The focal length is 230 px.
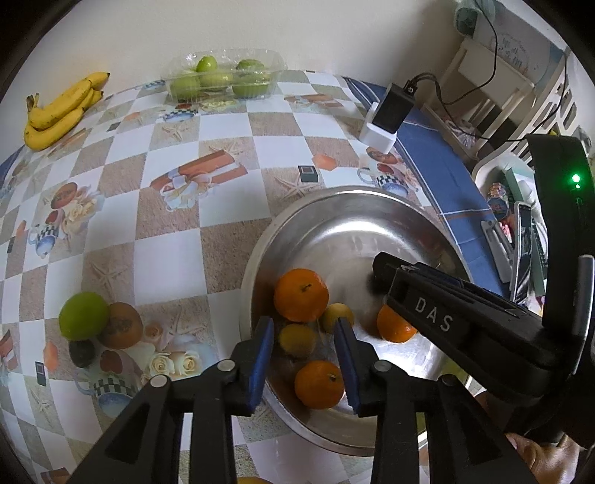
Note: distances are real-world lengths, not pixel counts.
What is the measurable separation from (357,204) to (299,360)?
15.0cm

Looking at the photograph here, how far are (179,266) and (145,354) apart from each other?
81 millimetres

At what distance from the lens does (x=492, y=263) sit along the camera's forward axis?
27.6 centimetres

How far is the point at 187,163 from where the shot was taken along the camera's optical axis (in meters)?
0.214

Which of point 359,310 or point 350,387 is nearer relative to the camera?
point 350,387

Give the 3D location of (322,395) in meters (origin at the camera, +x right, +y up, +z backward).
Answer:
(0.014, -0.089, -0.134)

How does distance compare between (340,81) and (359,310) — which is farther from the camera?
(340,81)

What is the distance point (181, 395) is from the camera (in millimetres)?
63

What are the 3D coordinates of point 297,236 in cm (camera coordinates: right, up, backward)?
(-0.3, 2.1, -19.2)

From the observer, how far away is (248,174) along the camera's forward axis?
0.737ft

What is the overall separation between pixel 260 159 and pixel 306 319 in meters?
0.181

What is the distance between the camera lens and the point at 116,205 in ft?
0.582

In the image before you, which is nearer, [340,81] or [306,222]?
[306,222]

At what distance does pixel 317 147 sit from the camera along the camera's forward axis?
0.265 meters

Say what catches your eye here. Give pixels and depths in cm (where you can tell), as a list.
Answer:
- small yellow-brown fruit [298, 339]: 15.5 cm
- brown fruit [121, 330]: 14.1 cm
- dark fruit [82, 352]
- steel bowl [335, 192]: 19.7 cm

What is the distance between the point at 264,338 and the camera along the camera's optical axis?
101 millimetres

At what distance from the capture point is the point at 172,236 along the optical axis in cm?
18.2

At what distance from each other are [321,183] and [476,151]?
1.547 feet
